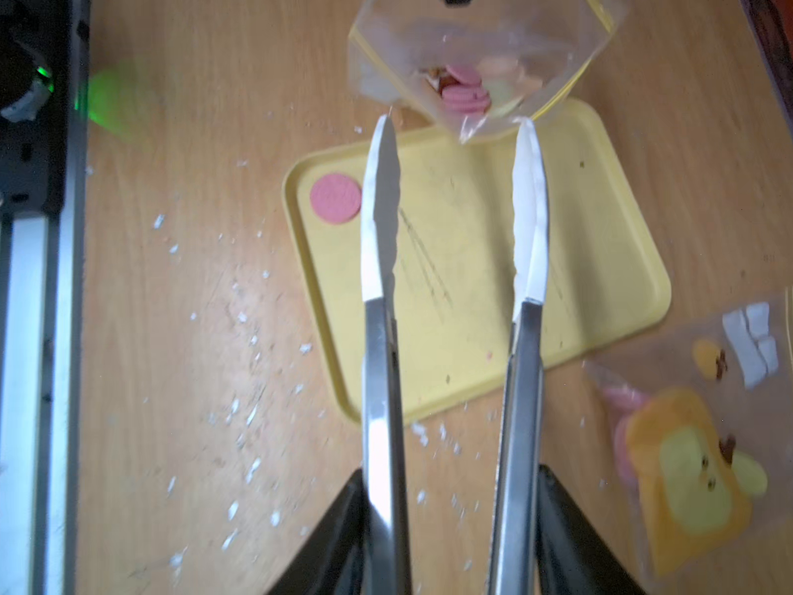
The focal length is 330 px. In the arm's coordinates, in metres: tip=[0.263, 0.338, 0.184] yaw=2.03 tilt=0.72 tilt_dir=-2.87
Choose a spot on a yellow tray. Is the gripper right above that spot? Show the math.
Yellow tray: pixel (605, 258)
Going straight down, the gripper lands at: (409, 421)
Offset right in the image ~ 0.179 m
Offset up in the image ~ 0.135 m
Image right, in the arm's axes = (cos(yaw), sin(yaw)) = (cos(2.03), sin(2.03)) = (-0.443, 0.896)
Image up, in the arm's axes = (-sin(yaw), cos(yaw)) = (-0.896, -0.443)
Move = offset right * image right + offset up * image up = 0.179 * (-0.443, 0.896) + 0.135 * (-0.896, -0.443) = (-0.200, 0.101) m
Goal = tip + move = (0.263, 0.338) + (-0.200, 0.101) = (0.063, 0.439) m
Length of the move = sqrt((-0.200)**2 + 0.101**2) = 0.224 m
Lined up (within 0.02 m)? 0.224 >= 0.02, so no
